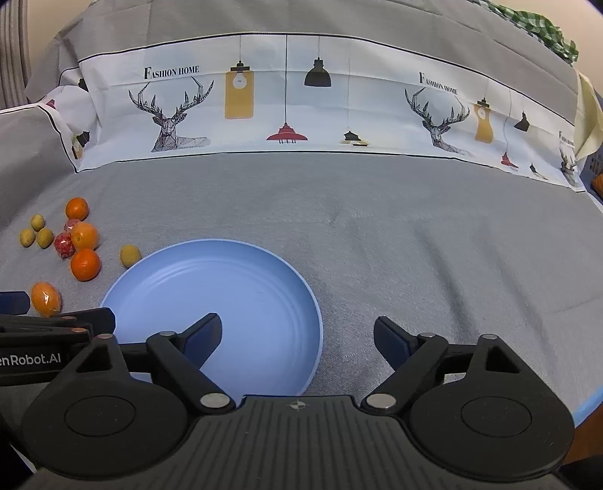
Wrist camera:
estimated 3D distance, the point at 470,201 to the point at 133,69: 0.750 m
estimated 3D distance, the point at 236,55 to the point at 165,182: 0.333 m
estimated 3D distance, the point at 347,299 to the point at 82,219: 0.396 m
